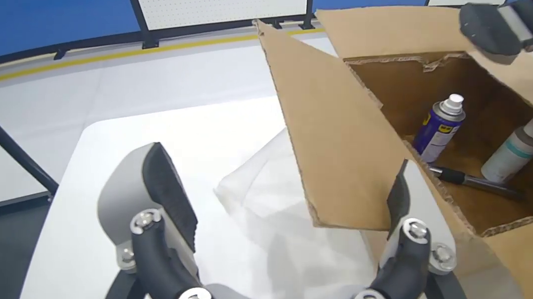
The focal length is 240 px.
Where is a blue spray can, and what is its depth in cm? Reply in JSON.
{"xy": [444, 124], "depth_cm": 31.9}
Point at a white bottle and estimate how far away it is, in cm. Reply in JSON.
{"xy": [515, 152], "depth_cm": 30.6}
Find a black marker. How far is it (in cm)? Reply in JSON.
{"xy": [476, 183], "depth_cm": 34.0}
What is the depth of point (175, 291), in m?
0.06
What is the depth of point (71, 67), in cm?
179.9
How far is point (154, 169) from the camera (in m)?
0.09
